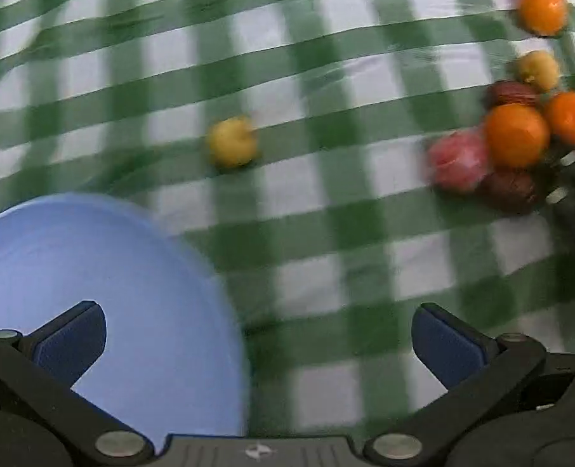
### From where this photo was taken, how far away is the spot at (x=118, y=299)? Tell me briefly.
Close to 23.7cm.

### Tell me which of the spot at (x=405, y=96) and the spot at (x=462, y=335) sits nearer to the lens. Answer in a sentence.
Pretty sure it's the spot at (x=462, y=335).

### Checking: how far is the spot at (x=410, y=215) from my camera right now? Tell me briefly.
About 24.7cm.

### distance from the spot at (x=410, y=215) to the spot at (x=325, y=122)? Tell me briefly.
Looks like 7.2cm.

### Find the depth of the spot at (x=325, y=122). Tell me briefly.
About 26.5cm.

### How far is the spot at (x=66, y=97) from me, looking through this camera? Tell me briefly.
Somewhere near 27.9cm.

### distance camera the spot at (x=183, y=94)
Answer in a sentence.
That's 27.5cm.

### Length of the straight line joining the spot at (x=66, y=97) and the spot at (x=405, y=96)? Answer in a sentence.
It's about 21.8cm.

